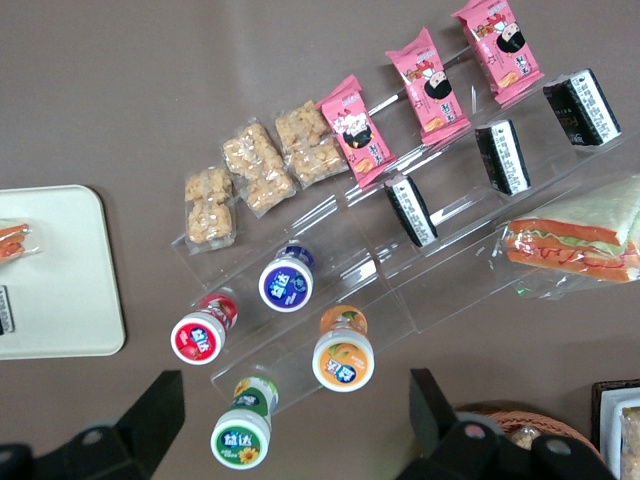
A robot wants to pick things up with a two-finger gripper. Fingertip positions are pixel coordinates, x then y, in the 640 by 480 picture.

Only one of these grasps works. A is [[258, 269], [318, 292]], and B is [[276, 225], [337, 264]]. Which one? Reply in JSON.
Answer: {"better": "A", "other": "slips"}

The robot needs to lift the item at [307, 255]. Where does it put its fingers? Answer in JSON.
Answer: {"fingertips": [[258, 263], [320, 292]]}

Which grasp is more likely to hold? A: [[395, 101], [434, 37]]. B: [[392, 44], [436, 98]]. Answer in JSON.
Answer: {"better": "A", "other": "finger_hits_object"}

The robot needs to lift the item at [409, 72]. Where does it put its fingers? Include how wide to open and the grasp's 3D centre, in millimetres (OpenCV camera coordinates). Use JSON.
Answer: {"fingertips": [[393, 111], [455, 73]], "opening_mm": 86, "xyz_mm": [123, -182, 474]}

